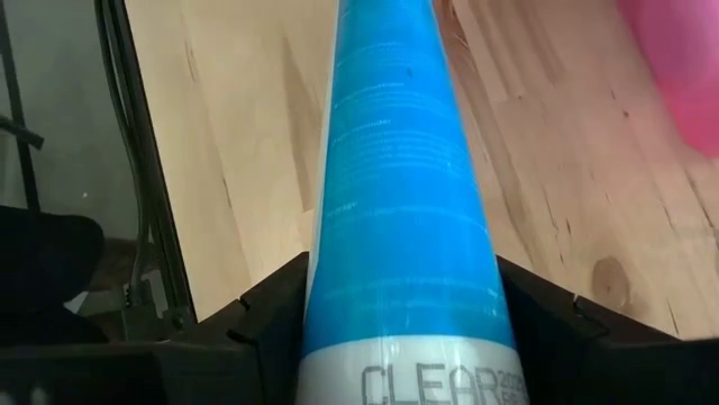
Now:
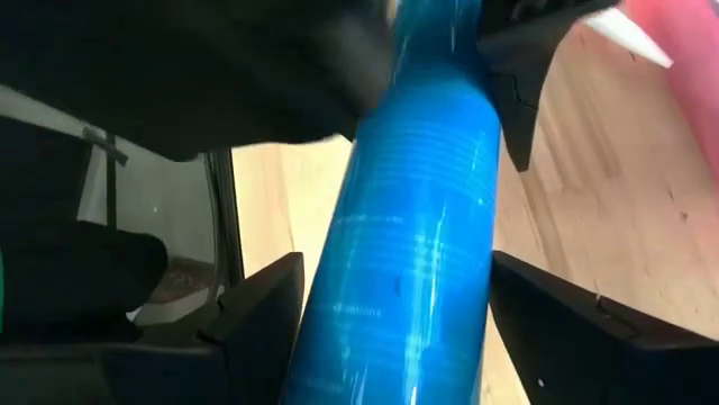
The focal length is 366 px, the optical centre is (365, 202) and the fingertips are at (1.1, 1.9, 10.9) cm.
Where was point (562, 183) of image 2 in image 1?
[506, 93]
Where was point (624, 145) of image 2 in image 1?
[565, 47]
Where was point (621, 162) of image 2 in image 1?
[564, 65]
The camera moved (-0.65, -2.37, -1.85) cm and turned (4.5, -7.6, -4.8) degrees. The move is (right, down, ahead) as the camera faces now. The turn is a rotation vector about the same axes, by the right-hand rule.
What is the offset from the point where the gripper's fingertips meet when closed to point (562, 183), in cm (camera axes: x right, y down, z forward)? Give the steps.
Same point in image 1: (506, 93)
Lens distortion: small
Without the rotation = (506, 93) rotated by (-4.5, 7.6, 4.8) degrees = (570, 132)
Shift in y = 132 − 183 = -51 px
Pixels from centre = 132 − 202 = -70 px
Depth = (focal length × move down − pixels from centre × move ahead) / shift = (366 × (-2.37) − (-70) × (-1.85)) / (-51) = (-867.42 − 129.5) / (-51) = -996.92 / (-51) = 19.5 cm
Right of the camera = (x − centre x) × depth / focal length = (562 − 365) × 19.5 / 366 = 10.5 cm
Down from the camera = (y − centre y) × depth / focal length = (183 − 202) × 19.5 / 366 = -1.0 cm
From the fingertips = (right, down, depth) − fingertips = (10.5, -1.0, 19.5) − (1.1, 1.9, 10.9) = (9.4, -2.9, 8.6) cm
Would closing now pinch that exact spot? no
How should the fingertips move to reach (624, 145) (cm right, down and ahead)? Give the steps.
Same point in image 1: (565, 47)
Lens distortion: small
Without the rotation = (565, 47) rotated by (-4.5, 7.6, 4.8) degrees = (638, 88)
Shift in y = 88 − 145 = -57 px
Pixels from centre = 88 − 202 = -114 px
Depth = (focal length × move down − pixels from centre × move ahead) / shift = (366 × (-2.37) − (-114) × (-1.85)) / (-57) = (-867.42 − 210.9) / (-57) = -1078.32 / (-57) = 18.9 cm
Right of the camera = (x − centre x) × depth / focal length = (624 − 365) × 18.9 / 366 = 13.4 cm
Down from the camera = (y − centre y) × depth / focal length = (145 − 202) × 18.9 / 366 = -2.9 cm
From the fingertips = (right, down, depth) − fingertips = (13.4, -2.9, 18.9) − (1.1, 1.9, 10.9) = (12.3, -4.8, 8.0) cm
Would closing now pinch that exact spot? no
